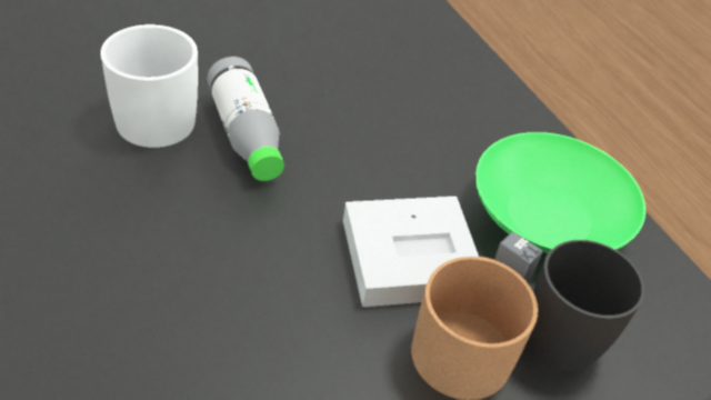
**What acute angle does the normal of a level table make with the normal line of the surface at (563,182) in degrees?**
31°

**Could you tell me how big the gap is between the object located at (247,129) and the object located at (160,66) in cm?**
1.7 cm

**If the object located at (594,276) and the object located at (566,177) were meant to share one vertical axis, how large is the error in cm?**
13.9 cm

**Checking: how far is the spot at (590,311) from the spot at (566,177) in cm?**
16.5 cm

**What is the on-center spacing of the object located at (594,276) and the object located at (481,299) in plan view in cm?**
8.7 cm

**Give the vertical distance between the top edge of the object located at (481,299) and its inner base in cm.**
6.5 cm

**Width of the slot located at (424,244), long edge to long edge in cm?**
2.3 cm

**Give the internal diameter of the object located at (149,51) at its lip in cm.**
7.8 cm

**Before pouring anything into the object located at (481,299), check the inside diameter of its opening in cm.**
7.6 cm

